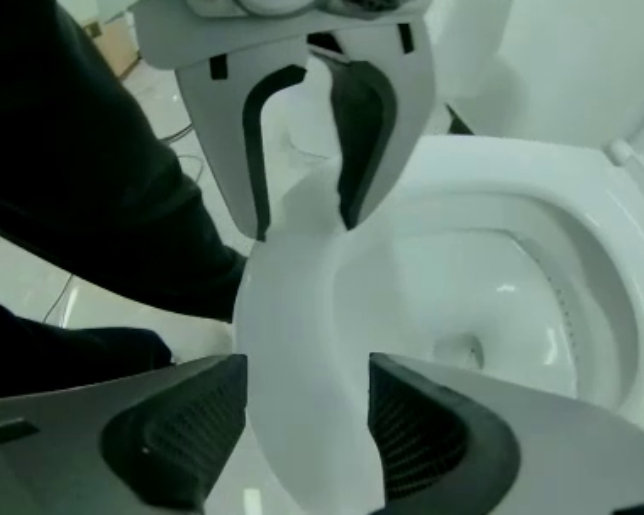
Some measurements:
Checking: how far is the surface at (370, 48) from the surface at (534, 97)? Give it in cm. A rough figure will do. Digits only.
86
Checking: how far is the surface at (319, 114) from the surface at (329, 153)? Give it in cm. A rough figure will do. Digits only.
15
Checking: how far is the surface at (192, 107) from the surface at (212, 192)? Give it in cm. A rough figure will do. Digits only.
77
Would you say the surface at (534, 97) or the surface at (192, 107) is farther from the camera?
surface at (534, 97)
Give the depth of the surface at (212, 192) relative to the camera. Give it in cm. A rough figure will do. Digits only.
79
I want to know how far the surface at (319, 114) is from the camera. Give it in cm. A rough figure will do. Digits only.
74
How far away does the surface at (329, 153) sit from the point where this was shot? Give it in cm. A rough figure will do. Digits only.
86
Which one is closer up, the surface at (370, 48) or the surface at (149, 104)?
surface at (370, 48)
